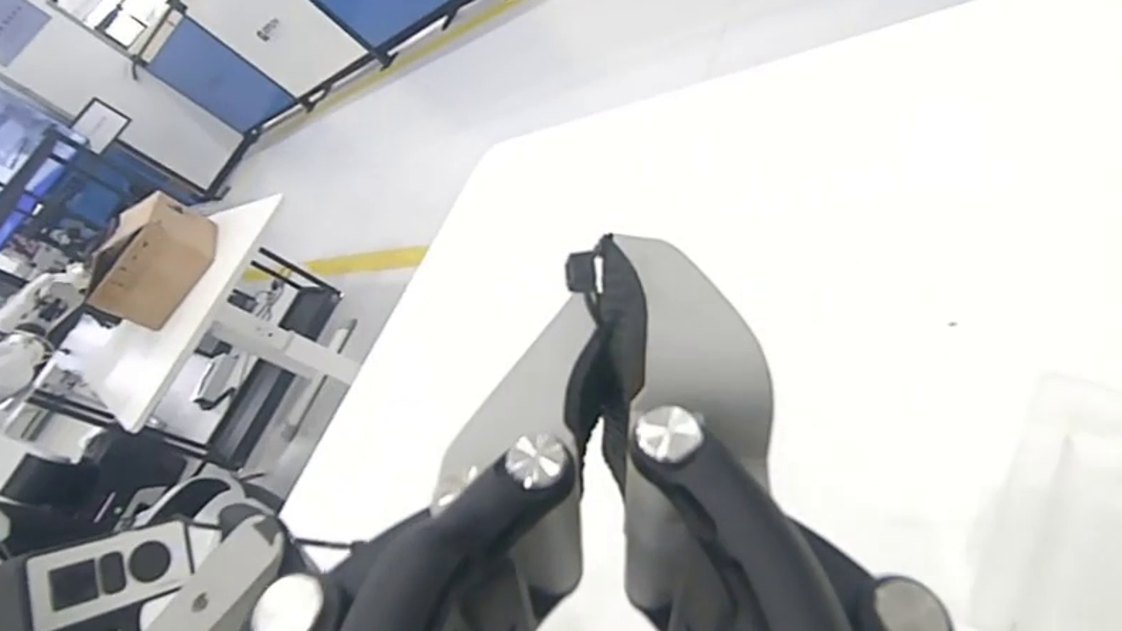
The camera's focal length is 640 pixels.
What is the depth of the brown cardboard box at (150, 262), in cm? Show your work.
Actual size ≈ 30.8 cm
Opposite edges: (121, 318), (181, 206)
Size in the image = √((181 − 121)² + (318 − 206)²) = 127 px
Depth = focal length × actual size ÷ size in the image = 640 × 30.8 ÷ 127 = 155.2 cm
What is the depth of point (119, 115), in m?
4.370
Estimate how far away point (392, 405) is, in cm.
58.9
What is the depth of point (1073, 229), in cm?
28.8
